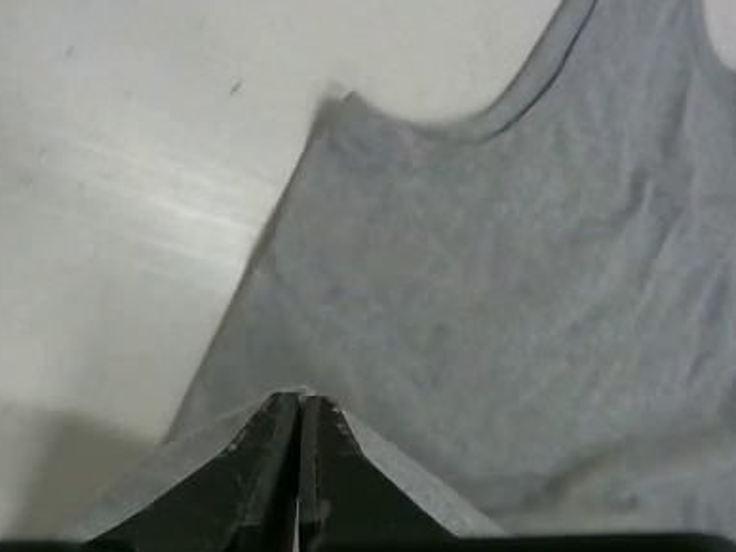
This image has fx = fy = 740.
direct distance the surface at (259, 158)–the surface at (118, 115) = 5.0 centimetres.
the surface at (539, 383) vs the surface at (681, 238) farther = The surface at (681, 238).
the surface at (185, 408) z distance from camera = 24.4 centimetres.
